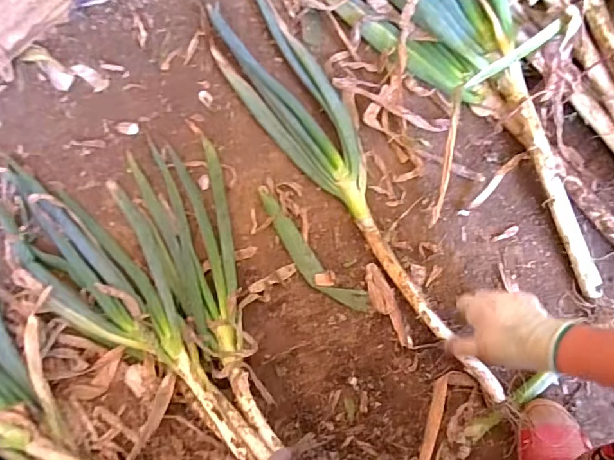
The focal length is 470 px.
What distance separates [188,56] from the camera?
2.528 ft

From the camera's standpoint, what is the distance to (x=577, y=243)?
0.58m

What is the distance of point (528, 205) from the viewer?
2.070ft

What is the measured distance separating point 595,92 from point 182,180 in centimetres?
58.9

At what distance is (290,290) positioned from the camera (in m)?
0.66

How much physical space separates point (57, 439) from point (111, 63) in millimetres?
553

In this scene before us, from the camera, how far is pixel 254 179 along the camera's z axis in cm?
71.0

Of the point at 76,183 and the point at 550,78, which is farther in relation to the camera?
the point at 76,183

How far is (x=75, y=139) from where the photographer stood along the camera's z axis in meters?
0.77

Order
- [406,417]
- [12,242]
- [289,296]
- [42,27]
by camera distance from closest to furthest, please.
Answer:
[406,417], [289,296], [12,242], [42,27]

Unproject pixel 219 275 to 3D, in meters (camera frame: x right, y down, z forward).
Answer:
(-0.116, 0.067, 0.661)

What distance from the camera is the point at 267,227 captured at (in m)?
0.69

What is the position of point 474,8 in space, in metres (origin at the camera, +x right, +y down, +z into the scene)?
(0.228, -0.293, 0.631)

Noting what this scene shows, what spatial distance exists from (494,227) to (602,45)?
26.2 centimetres

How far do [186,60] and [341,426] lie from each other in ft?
1.94

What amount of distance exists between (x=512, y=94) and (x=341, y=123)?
0.776 ft

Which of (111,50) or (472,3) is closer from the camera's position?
(472,3)

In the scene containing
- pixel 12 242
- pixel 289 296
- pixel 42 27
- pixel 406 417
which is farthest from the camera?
pixel 42 27

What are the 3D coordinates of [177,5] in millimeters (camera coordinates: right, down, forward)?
(-193, -344, 799)

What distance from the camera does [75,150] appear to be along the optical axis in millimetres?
768

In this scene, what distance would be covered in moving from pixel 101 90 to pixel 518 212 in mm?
649

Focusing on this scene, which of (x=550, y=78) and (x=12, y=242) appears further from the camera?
(x=12, y=242)

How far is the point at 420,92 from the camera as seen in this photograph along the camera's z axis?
68.9 centimetres
